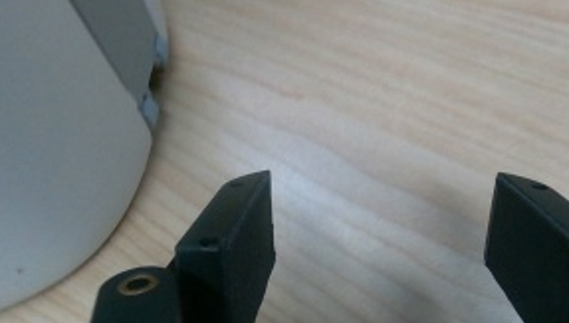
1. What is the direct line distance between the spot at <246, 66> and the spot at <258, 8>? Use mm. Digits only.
35
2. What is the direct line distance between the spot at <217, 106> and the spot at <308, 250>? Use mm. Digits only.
71
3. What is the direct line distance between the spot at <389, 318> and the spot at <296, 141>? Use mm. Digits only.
71
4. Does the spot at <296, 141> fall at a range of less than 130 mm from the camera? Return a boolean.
False
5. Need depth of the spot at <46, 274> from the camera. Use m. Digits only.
0.133
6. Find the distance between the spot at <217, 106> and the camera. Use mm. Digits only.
175
